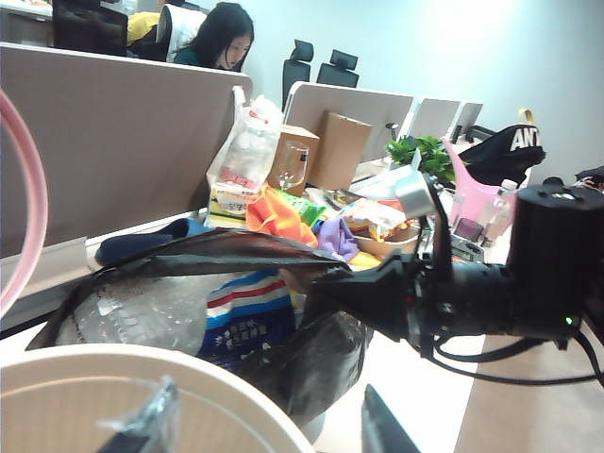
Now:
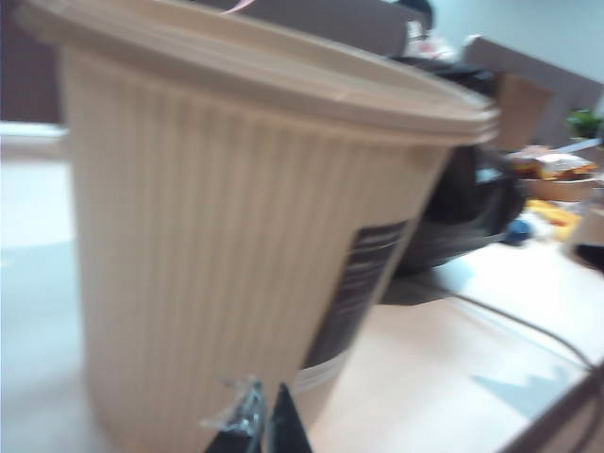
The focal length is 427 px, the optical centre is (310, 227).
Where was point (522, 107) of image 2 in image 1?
[348, 144]
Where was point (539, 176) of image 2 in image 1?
[372, 235]
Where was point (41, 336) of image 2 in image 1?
out of view
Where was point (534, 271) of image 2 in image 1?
[381, 362]
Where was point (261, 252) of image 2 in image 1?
out of view
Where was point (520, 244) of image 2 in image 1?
hidden
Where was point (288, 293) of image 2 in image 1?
out of view
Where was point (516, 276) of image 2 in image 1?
[367, 378]
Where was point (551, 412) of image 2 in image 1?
out of view
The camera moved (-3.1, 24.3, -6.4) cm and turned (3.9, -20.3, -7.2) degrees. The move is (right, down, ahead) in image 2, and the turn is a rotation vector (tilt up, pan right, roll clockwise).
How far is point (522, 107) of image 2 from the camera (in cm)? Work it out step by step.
Match in image 1: (348, 144)
Lens distortion: small
Without the rotation = (348, 144) rotated by (-3.9, 20.3, 7.2) degrees = (521, 183)
Parallax in y = 183 - 107 = 76 px
Pixels from centre = 183 - 227 = -44 px
Depth = (focal length * move down - pixels from centre * move ahead) / parallax = (427 * 24.3 - (-44) * (-6.4)) / 76 = (10376.1 - 281.6) / 76 = 10094.5 / 76 = 132.8 cm
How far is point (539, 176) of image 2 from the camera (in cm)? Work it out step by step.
Match in image 1: (372, 235)
Lens distortion: small
Without the rotation = (372, 235) rotated by (-3.9, 20.3, 7.2) degrees = (539, 286)
Parallax in y = 286 - 176 = 110 px
Pixels from centre = 286 - 227 = 59 px
Depth = (focal length * move down - pixels from centre * move ahead) / parallax = (427 * 24.3 - 59 * (-6.4)) / 110 = (10376.1 - (-377.6)) / 110 = 10753.7 / 110 = 97.8 cm
